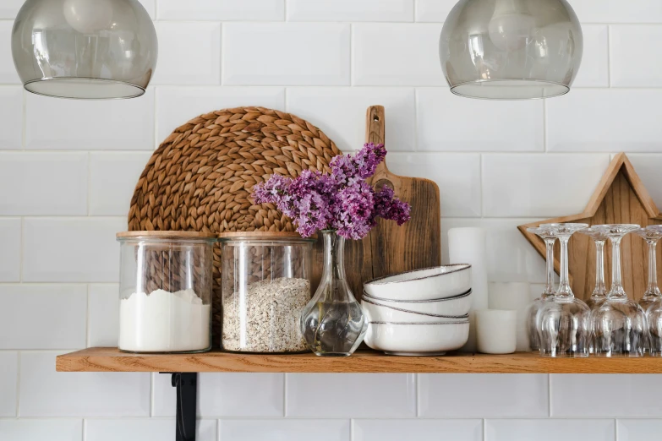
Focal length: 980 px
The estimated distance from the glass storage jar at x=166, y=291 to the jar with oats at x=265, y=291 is 0.15 metres.
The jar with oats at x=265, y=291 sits 1.49 metres from the camera.
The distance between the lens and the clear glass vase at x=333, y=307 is 1.46 metres.
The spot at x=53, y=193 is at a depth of 1.66 metres.
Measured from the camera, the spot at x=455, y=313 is 1.48 metres away.
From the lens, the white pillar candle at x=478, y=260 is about 1.58 metres away.
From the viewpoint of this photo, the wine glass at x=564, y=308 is 1.48 metres away.
